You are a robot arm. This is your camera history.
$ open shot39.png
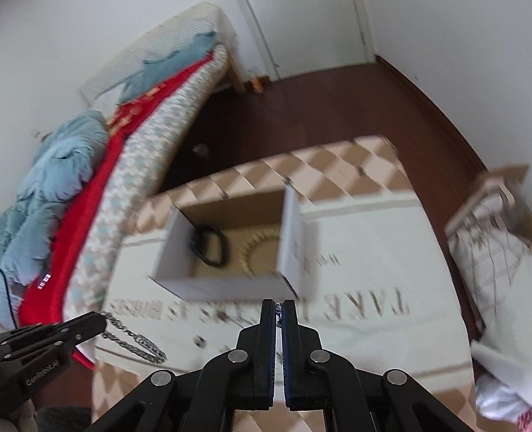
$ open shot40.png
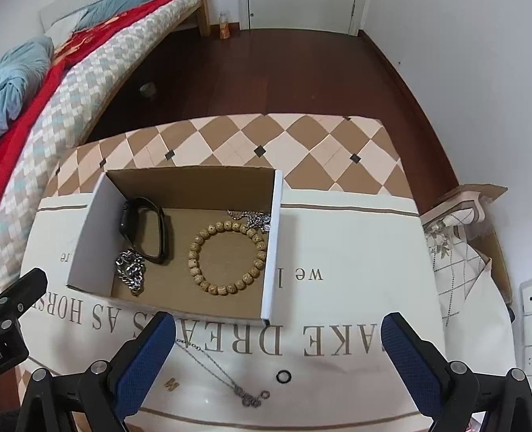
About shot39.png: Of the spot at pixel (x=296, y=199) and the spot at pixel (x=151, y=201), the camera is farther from the spot at pixel (x=151, y=201).
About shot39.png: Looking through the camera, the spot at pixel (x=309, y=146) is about 47 in away.
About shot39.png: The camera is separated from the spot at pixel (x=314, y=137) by 49 in.
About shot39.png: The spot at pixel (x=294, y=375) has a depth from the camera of 3 in.
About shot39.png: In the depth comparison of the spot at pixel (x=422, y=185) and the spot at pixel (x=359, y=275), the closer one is the spot at pixel (x=359, y=275).
